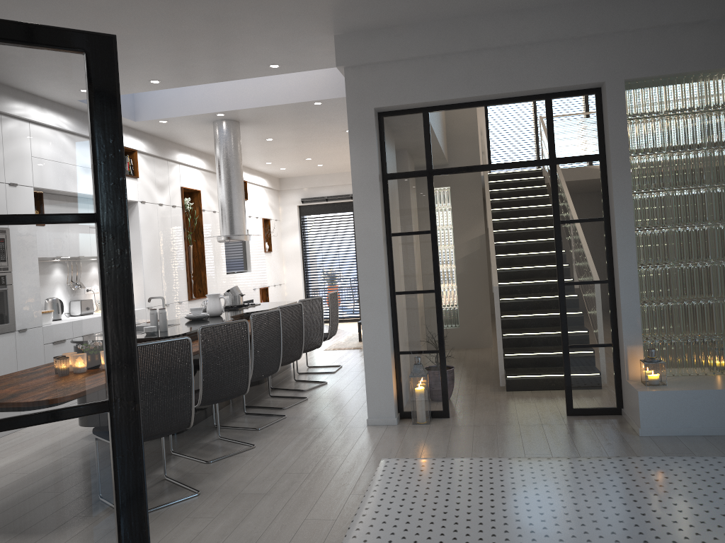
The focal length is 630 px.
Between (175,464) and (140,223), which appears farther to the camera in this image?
(140,223)

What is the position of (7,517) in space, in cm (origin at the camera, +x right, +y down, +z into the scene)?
(-86, 64, 152)

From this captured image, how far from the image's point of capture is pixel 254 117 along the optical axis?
26.6 feet

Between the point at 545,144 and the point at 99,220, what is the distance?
14.2 feet

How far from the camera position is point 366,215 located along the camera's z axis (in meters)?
5.36

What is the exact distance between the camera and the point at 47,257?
1594mm

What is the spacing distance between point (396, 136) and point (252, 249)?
24.3 ft

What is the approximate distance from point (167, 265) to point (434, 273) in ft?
16.4

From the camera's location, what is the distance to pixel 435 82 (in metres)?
5.24

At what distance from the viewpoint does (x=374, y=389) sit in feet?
17.6

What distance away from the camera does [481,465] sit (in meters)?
4.12

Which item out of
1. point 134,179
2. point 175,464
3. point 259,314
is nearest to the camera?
point 175,464

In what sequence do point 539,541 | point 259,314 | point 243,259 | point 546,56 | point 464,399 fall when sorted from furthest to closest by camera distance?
point 243,259
point 464,399
point 259,314
point 546,56
point 539,541

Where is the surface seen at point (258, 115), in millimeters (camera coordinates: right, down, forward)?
(-1340, -1792, 8054)

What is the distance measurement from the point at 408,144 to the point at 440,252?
13.3ft

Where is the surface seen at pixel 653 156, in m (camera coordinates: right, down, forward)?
(2.33, -0.79, 5.02)

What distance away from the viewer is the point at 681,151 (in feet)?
16.3

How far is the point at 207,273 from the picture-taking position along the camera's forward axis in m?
10.3

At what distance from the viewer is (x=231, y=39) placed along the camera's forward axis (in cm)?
529

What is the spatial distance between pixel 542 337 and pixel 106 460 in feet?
18.9

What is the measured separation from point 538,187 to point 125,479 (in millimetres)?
9047

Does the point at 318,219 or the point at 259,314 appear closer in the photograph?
the point at 259,314
